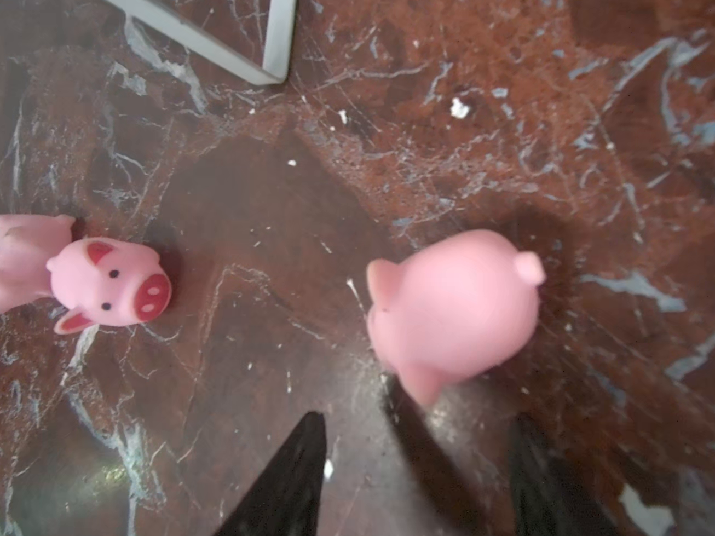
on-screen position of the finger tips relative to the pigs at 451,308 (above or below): Below.
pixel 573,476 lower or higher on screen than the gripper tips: Lower.
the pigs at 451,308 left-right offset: Right: 1 cm.
